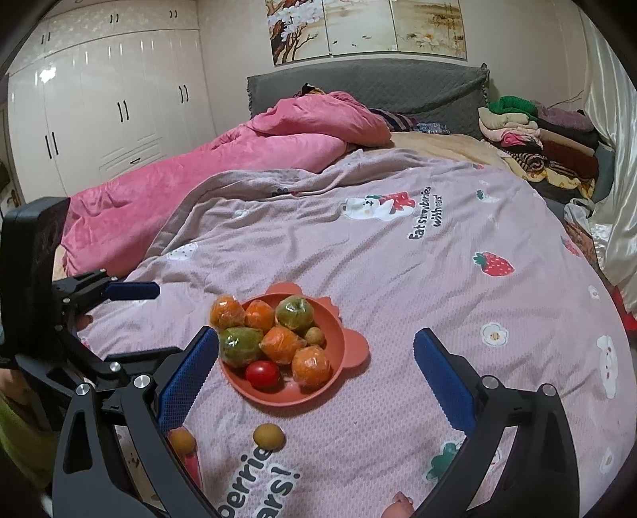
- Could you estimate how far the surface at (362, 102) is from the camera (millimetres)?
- That's 1626 millimetres.
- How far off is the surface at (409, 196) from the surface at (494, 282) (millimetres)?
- I get 307 millimetres.
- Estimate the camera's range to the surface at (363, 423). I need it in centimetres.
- It's 17.3 centimetres away.
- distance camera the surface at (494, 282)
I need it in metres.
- Around 0.270 metres.
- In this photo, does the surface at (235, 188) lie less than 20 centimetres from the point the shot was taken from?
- No.
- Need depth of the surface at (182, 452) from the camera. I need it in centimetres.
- Somewhere near 15.2 centimetres.
